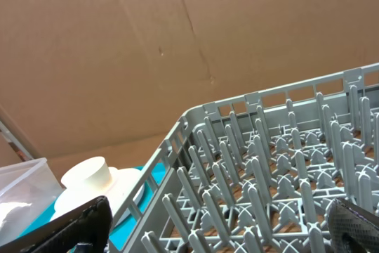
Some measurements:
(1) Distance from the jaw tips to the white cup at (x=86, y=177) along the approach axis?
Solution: Around 23.6 centimetres
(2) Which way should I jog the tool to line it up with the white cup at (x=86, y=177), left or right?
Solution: Left
